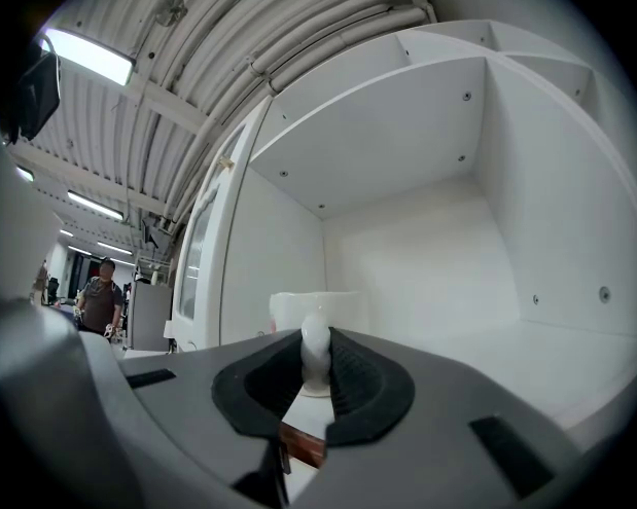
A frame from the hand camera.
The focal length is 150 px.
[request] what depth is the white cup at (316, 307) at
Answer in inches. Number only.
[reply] 4.9
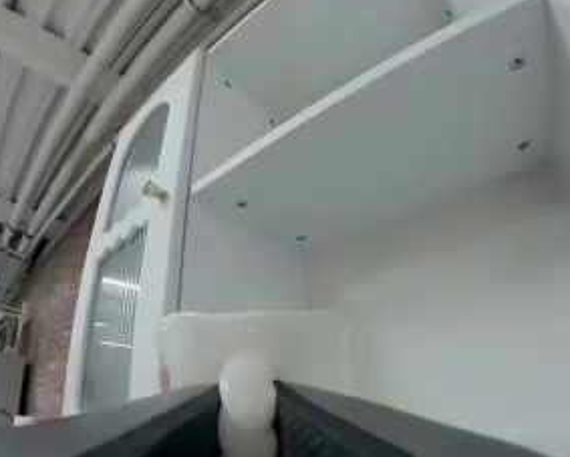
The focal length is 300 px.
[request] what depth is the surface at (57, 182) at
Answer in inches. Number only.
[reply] 63.7
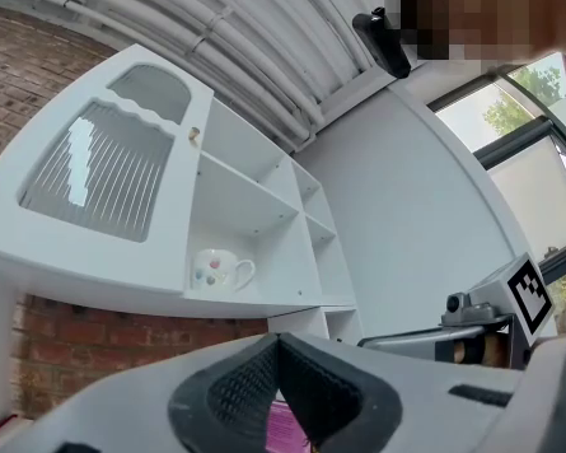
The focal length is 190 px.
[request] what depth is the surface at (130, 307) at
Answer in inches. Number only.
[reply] 11.8
